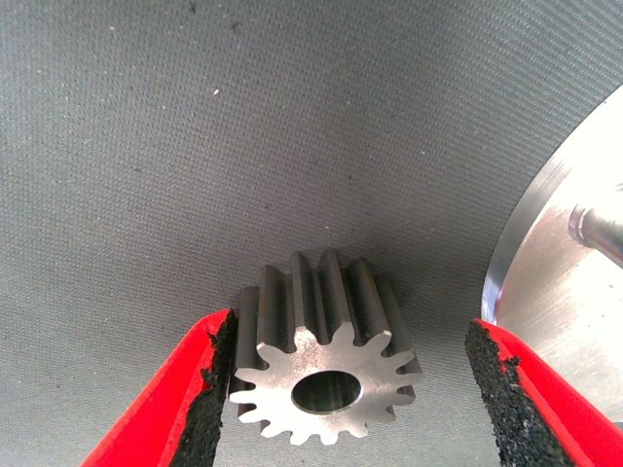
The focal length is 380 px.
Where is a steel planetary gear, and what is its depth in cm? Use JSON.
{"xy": [325, 357], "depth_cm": 7.9}
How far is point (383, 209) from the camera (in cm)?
8.6
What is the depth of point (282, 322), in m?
0.08
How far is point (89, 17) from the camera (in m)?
0.06
